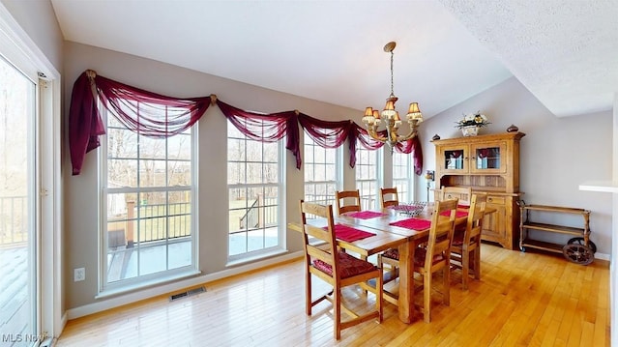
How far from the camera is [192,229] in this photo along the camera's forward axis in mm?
2879

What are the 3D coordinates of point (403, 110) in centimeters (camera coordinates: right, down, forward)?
(181, -120, 486)

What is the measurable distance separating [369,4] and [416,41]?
0.96 metres

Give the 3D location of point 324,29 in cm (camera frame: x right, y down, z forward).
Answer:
(16, -145, 255)

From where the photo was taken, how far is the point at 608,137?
3512 mm

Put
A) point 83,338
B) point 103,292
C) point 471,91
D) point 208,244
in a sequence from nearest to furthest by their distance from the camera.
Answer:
point 83,338 < point 103,292 < point 208,244 < point 471,91

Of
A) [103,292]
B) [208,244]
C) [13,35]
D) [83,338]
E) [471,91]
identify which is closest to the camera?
[13,35]

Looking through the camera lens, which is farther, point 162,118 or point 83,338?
point 162,118

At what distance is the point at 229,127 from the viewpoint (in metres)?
3.14

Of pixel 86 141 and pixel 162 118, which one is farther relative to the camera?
pixel 162 118

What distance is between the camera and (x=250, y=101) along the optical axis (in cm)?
324

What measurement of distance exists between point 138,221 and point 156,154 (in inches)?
28.2

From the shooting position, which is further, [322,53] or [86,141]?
[322,53]

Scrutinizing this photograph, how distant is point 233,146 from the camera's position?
3.18m

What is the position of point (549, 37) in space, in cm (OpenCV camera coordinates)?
(156, -89, 165)

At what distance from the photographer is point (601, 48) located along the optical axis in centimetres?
173

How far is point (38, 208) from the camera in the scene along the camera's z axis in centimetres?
180

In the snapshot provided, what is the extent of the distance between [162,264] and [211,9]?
8.42ft

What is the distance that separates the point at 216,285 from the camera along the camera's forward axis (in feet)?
9.29

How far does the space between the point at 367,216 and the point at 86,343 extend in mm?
2588

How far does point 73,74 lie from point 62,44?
0.24m

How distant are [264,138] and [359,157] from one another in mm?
2050

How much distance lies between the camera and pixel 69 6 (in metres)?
1.92
